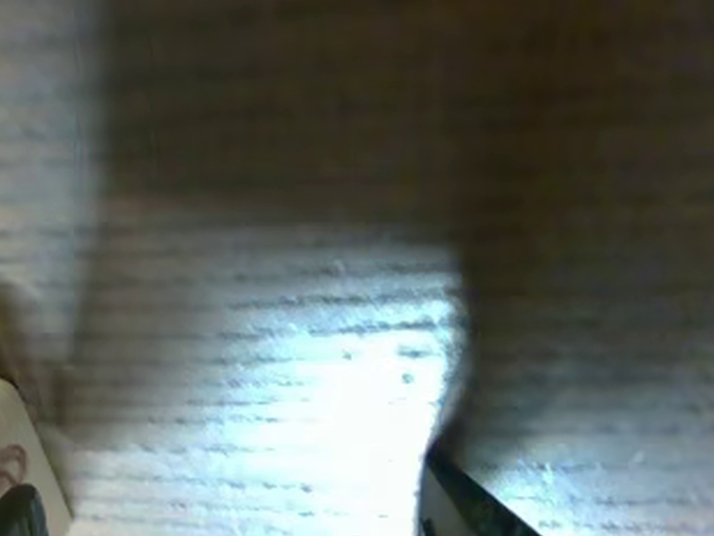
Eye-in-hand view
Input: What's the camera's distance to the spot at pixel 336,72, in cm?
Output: The distance between the camera and the spot at pixel 336,72 comes out to 7.2 cm.
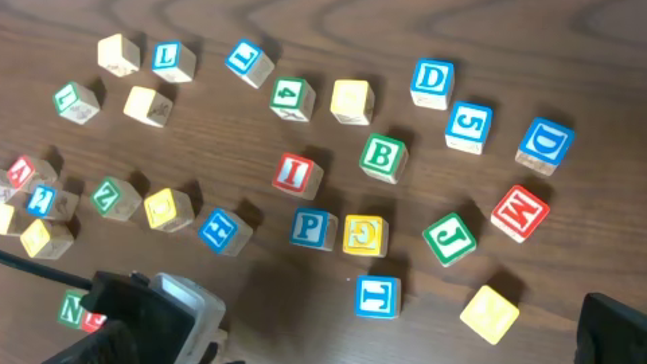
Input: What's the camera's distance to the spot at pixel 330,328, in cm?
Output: The distance between the camera and the spot at pixel 330,328 comes out to 36.5 cm.
